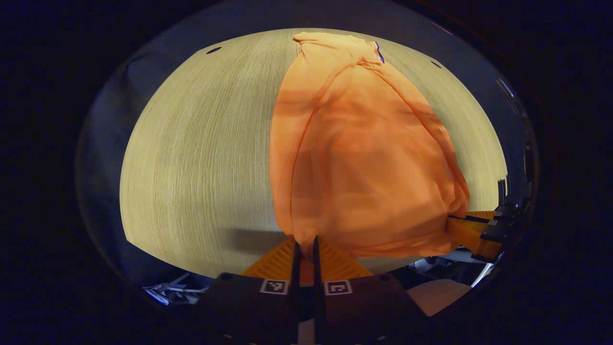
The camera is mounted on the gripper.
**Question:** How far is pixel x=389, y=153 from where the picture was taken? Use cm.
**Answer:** 15 cm

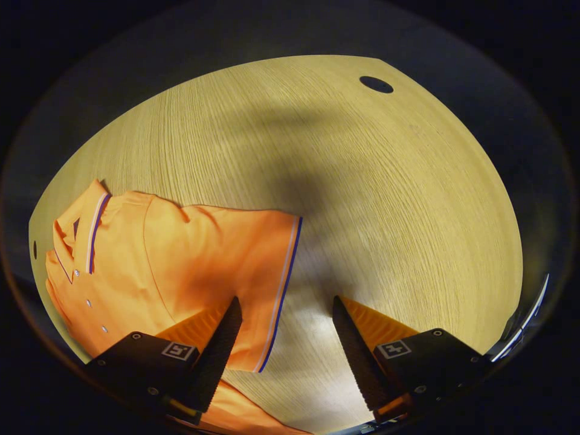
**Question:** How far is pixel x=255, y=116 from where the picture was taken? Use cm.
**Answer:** 17 cm

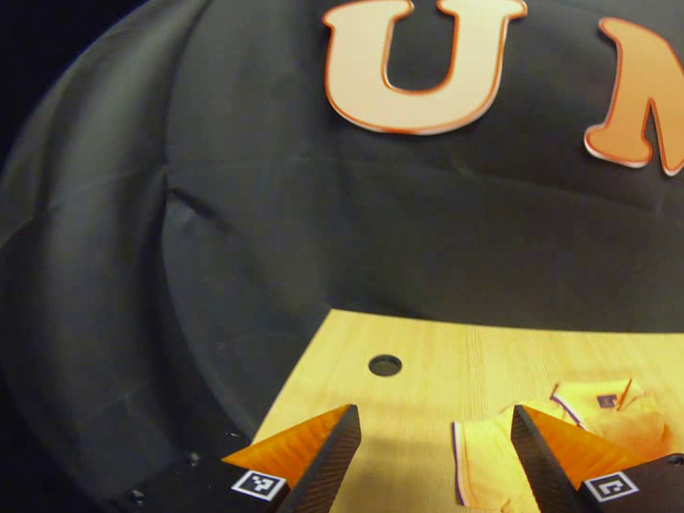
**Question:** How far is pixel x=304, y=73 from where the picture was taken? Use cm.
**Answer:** 43 cm

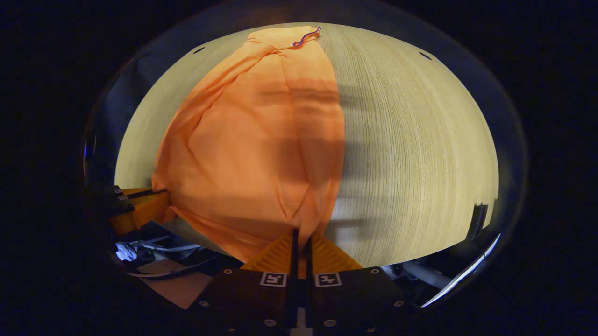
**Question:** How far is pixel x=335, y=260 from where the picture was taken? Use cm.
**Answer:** 8 cm

